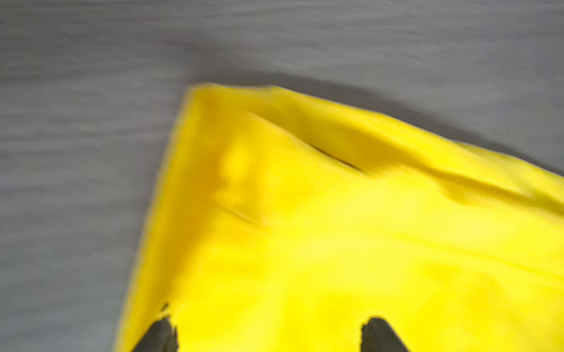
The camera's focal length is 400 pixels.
the surface at [486, 32] depth value ... 9in
the surface at [541, 280] z-depth ... 10in
the surface at [385, 154] or the surface at [548, 149] farther away ... the surface at [548, 149]
direct distance the surface at [314, 10]–the surface at [486, 32] ... 4in
distance from camera to the surface at [459, 99] ... 9in
straight-line distance the surface at [385, 154] to the surface at [541, 280] ... 5in
measured depth of the surface at [348, 106] ... 8in
the surface at [348, 106] distance from the surface at [459, 99] ... 3in
